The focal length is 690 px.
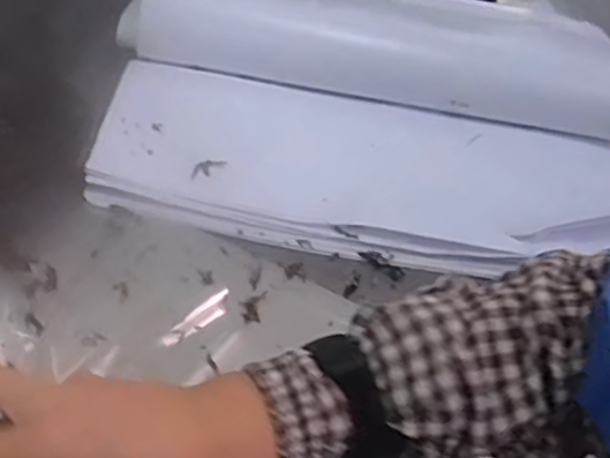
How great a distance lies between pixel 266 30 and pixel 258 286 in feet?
1.005

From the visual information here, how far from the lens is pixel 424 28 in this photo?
0.745m

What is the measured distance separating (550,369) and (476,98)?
1.456 feet

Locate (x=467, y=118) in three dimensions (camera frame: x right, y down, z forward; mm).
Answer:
(164, -114, 741)

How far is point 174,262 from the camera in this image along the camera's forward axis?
0.576 metres

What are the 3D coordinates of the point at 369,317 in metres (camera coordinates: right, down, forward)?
(0.033, 0.047, 0.376)

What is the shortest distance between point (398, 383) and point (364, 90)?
430 millimetres

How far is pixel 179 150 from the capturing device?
634 millimetres

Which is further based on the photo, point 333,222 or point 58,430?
point 333,222

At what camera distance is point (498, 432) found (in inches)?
13.87

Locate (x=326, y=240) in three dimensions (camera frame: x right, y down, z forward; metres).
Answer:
(0.018, 0.010, 0.625)

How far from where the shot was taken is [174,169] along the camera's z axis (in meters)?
0.622

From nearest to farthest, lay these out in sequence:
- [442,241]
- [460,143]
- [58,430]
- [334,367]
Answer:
[58,430] < [334,367] < [442,241] < [460,143]

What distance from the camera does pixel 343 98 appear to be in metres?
0.715

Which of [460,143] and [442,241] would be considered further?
[460,143]

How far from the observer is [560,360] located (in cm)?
35.5

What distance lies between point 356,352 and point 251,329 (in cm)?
19.9

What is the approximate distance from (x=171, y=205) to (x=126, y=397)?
0.924 feet

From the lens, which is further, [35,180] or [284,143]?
[284,143]

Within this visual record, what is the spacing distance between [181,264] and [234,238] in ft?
0.188

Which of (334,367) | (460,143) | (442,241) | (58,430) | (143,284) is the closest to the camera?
(58,430)

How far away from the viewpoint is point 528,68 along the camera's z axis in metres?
0.772

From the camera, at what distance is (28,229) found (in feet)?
1.816
